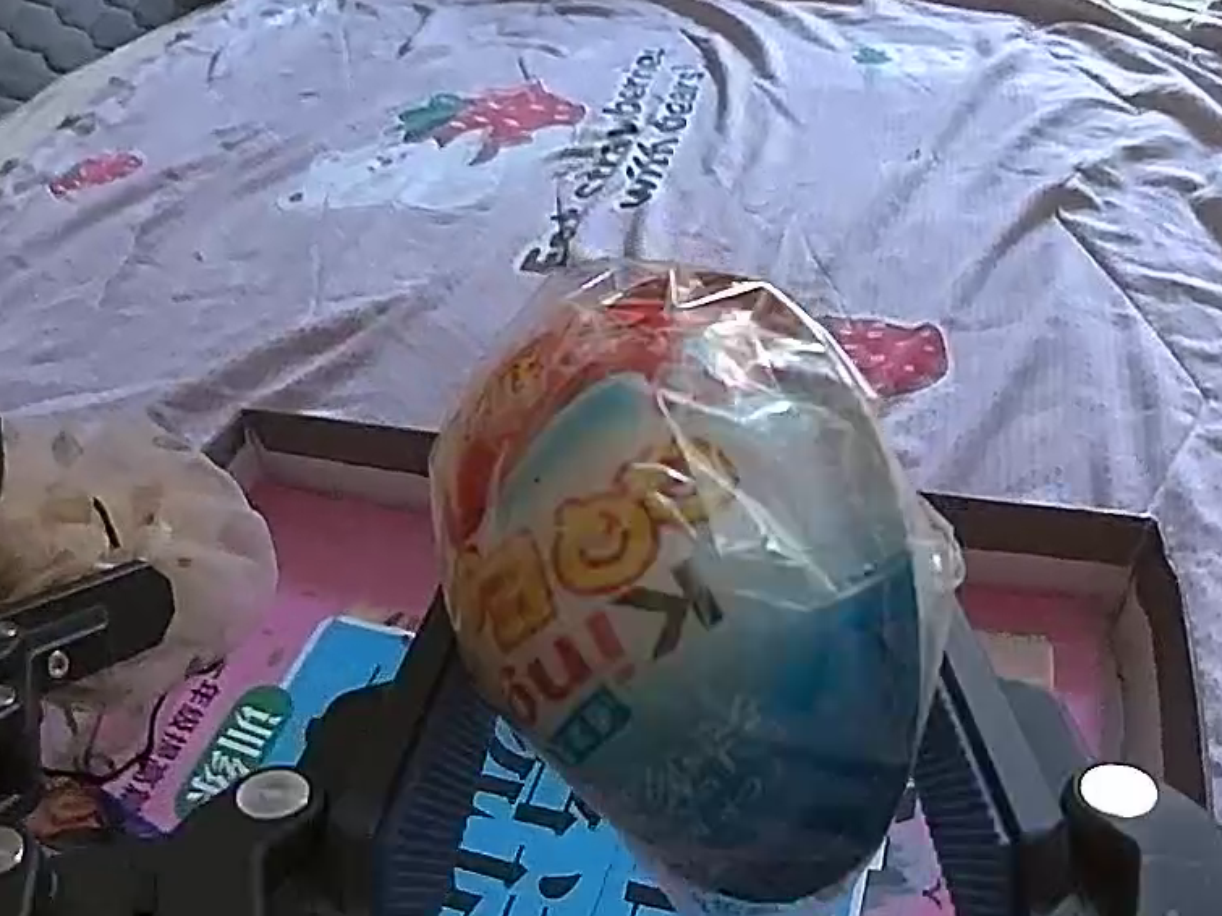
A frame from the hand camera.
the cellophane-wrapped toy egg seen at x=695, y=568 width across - 5.9 cm
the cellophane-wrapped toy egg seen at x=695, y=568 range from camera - 8.2 cm
